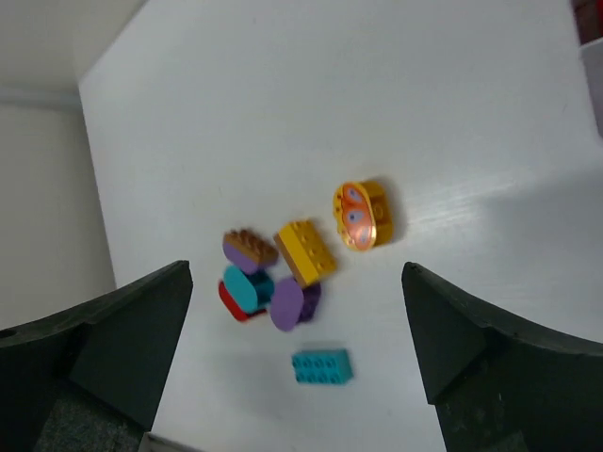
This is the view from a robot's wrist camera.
Along the camera's viewing axis, the teal brick at 315,366 is 38.5 cm out.
Side to side, the width of the teal brick at 315,366 is about 3.4 cm.
